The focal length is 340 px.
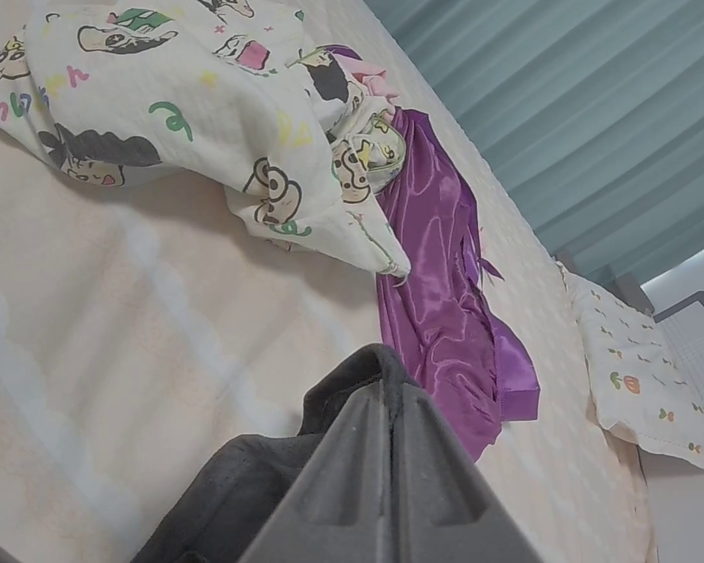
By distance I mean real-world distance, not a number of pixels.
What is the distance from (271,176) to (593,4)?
5.204 ft

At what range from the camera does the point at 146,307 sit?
0.148 metres

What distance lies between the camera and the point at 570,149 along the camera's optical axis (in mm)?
1174

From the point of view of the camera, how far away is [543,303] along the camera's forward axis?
0.665m

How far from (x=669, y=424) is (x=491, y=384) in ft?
2.155

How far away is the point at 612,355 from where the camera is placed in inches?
26.47

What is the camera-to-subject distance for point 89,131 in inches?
4.47

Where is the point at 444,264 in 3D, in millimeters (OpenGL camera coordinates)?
(81, 14, -292)

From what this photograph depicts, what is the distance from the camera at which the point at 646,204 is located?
112.5cm

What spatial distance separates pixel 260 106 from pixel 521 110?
1436 millimetres

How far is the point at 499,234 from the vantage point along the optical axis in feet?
2.187

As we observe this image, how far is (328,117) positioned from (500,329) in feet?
0.785

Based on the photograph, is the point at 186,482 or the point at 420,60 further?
the point at 420,60

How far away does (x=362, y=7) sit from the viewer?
89.9 centimetres

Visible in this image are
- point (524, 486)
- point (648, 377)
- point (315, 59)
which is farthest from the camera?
point (648, 377)

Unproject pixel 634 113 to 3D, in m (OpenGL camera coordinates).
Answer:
(1.149, 0.643, -0.979)

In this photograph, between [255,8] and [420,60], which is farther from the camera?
[420,60]

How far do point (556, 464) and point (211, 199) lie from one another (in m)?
0.473

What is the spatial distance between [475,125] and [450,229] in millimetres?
1249

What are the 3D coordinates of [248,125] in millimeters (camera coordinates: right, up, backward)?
(-51, 72, -147)

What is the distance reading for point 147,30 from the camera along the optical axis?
151 mm

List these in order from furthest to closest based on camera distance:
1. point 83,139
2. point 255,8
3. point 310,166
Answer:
1. point 255,8
2. point 310,166
3. point 83,139

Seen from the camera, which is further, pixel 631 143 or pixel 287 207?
pixel 631 143
